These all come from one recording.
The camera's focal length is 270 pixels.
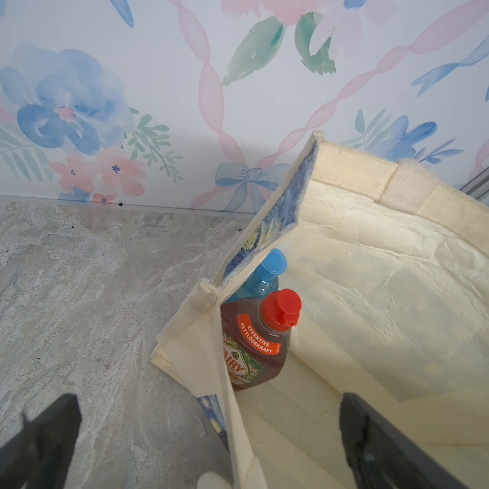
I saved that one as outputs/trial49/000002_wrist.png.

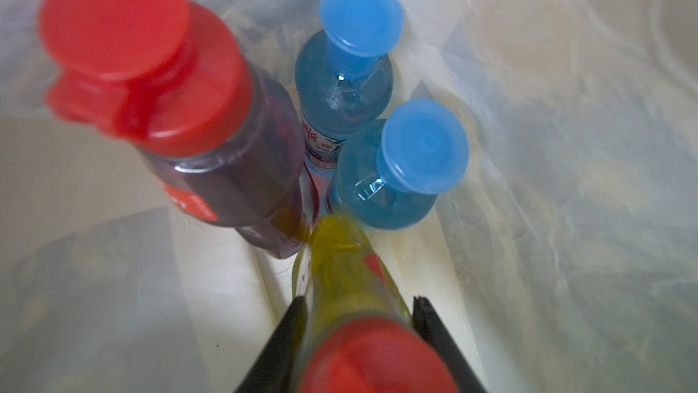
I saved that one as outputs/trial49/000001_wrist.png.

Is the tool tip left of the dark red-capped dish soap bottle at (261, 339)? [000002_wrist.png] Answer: Yes.
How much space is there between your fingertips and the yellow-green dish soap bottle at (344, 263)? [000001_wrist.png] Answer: 0.019 meters.
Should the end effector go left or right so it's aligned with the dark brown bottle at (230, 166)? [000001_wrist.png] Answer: Left.
